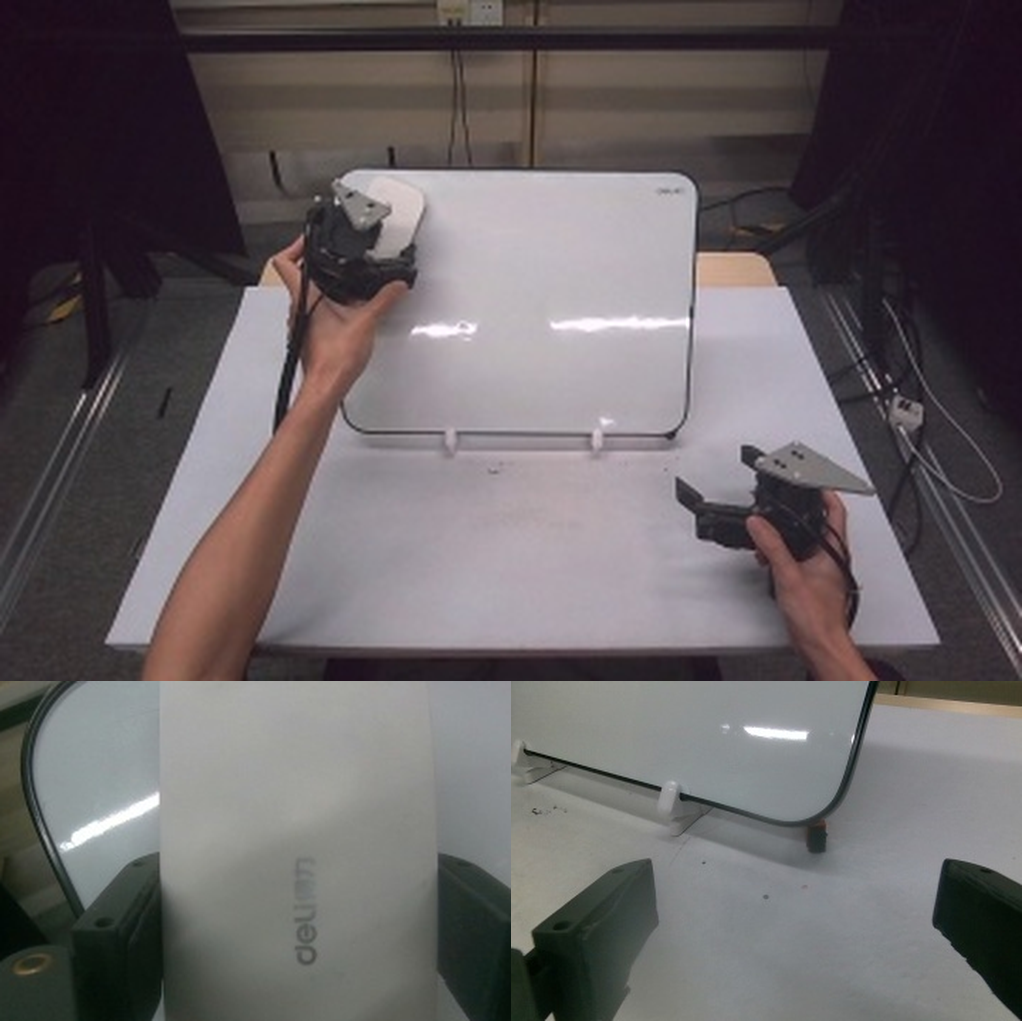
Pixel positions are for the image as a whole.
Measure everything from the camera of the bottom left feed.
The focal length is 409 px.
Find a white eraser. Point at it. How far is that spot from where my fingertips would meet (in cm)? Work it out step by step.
Where the fingertips would meet: at (292, 881), depth ≈ 11.4 cm
White eraser: at (296, 816), depth ≈ 8.8 cm
Ahead = object depth - fingertip depth = 8.8 - 11.4 = -2.6 cm
Right of the fingertips ≈ -0.1 cm
Down from the fingertips ≈ -1.5 cm
Distance = √(ahead² + right² + down²) = √((-2.6)² + (-0.1)² + (-1.5)²) = 3.0 cm
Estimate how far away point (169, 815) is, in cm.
8.9
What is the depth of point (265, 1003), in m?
0.087
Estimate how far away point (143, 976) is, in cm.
7.8
